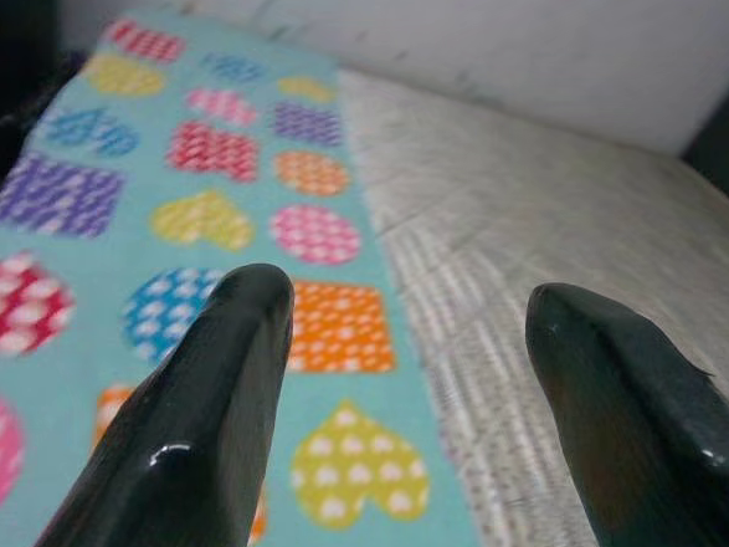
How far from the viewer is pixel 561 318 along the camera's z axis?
3.50 inches

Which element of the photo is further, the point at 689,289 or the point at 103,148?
the point at 689,289

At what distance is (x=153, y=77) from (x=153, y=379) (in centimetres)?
96.3

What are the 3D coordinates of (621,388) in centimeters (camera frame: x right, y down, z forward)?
(3.5, 1.6, 6.7)

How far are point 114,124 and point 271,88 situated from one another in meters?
0.357

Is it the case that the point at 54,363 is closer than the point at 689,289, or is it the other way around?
the point at 54,363

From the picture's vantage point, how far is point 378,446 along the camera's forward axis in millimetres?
493

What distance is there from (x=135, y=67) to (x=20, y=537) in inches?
30.92

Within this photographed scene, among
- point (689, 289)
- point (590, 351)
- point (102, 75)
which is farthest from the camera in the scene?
point (689, 289)

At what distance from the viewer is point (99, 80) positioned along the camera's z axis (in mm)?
827

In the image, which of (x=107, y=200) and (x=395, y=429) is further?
(x=107, y=200)

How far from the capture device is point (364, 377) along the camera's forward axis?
1.817ft

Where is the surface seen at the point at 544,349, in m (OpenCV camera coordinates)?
(0.036, 0.015, 0.098)

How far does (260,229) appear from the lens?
2.266ft

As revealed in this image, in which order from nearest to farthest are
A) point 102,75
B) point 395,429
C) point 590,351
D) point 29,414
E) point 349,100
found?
1. point 590,351
2. point 29,414
3. point 395,429
4. point 102,75
5. point 349,100

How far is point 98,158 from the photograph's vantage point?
0.695 meters

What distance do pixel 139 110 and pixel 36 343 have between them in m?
0.472

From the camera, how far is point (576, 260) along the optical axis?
0.899 meters

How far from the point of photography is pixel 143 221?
63.2cm

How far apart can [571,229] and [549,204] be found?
8.4 cm

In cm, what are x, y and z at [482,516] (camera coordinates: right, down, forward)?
(11.1, 22.8, 47.1)

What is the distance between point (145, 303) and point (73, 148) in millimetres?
301

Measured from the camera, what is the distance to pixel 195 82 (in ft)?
3.061
